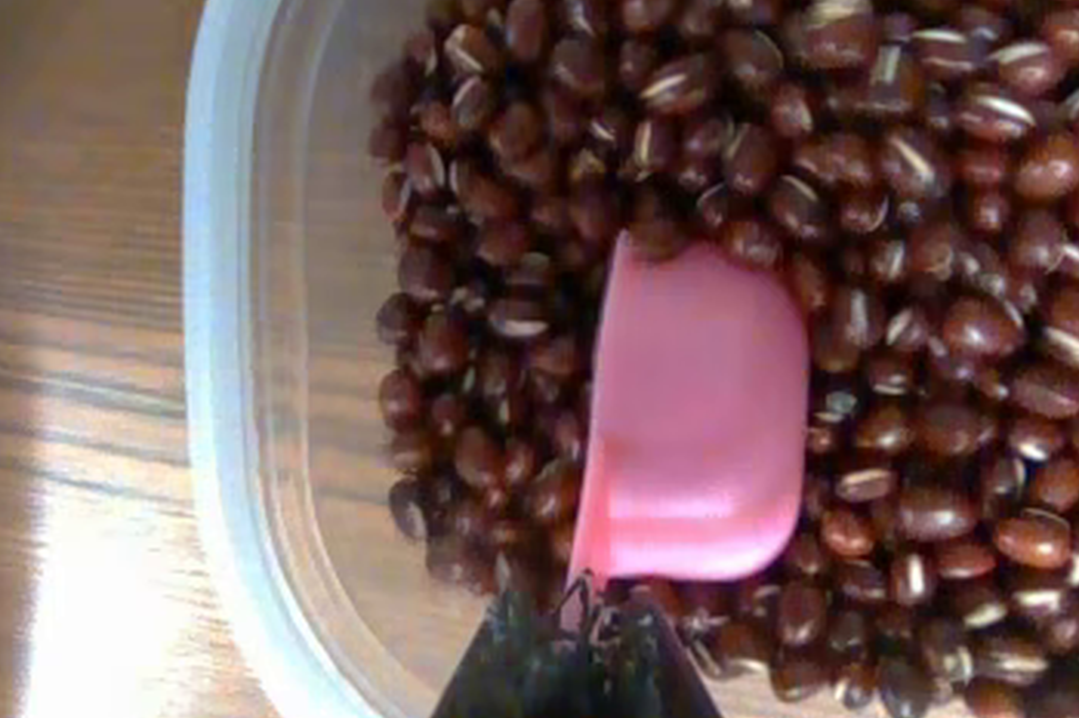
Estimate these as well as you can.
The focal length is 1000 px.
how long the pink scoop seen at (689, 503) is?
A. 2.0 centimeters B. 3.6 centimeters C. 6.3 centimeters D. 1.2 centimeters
B

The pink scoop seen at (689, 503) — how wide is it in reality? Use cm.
2.3 centimeters

